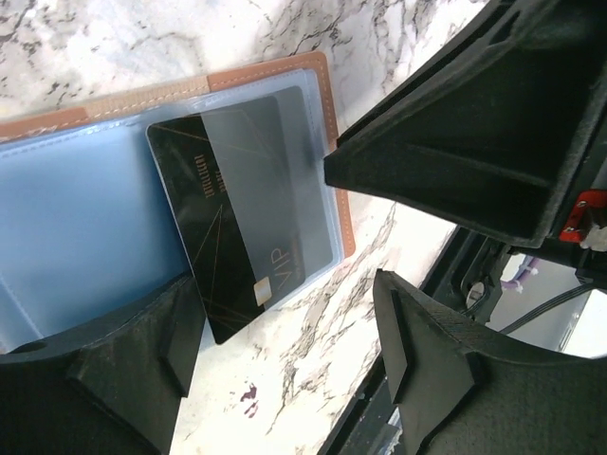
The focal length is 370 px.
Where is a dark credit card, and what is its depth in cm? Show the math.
Position in the image: (234, 210)
Edges: (209, 111), (268, 307)
Apparent span = √((268 − 209)² + (307 − 111)²) = 205 px
True span ≈ 8.6 cm
Distance from the camera = focal length × true span / apparent span = 370 × 8.6 / 205 = 15.5 cm
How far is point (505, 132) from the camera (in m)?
0.113
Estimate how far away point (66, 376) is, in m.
0.063
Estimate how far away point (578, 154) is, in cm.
9.7
